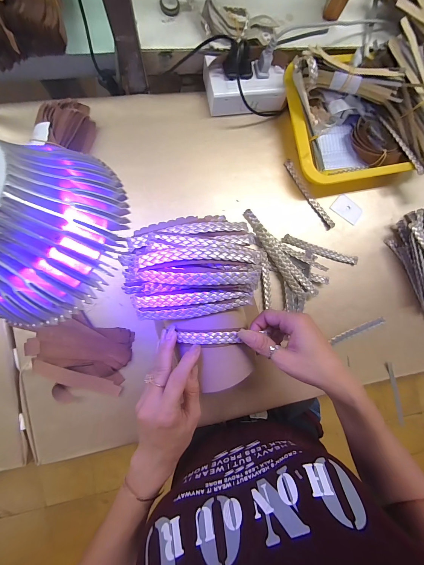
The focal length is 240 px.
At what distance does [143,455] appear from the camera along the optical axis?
0.864 feet

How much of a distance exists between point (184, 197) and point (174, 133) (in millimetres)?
104

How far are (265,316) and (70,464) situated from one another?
4.108 feet

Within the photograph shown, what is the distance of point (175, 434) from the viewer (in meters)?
0.249

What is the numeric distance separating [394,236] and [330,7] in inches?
14.46

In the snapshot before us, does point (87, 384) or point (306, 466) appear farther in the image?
point (87, 384)

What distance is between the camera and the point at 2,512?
94.0 cm

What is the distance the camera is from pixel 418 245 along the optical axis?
39.1 cm

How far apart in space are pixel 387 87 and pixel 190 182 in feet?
1.050

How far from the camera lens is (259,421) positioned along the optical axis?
1.237 feet

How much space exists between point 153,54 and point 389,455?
620 millimetres

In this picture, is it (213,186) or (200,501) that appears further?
(213,186)

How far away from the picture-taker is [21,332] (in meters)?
0.357

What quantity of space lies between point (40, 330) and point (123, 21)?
0.404 m

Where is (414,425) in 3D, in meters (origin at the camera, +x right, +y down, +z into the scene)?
(1.052, 0.745, 1.198)

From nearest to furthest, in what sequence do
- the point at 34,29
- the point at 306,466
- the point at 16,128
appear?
the point at 306,466 < the point at 34,29 < the point at 16,128

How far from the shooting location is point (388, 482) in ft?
0.896

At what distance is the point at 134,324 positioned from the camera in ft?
1.234

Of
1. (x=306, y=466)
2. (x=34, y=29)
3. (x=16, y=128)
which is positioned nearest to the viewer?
(x=306, y=466)

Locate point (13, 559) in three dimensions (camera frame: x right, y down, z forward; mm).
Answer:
(-782, 1093, 946)

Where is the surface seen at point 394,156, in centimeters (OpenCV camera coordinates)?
(30.6, -21.1, 40.2)

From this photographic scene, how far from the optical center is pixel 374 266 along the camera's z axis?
415 millimetres
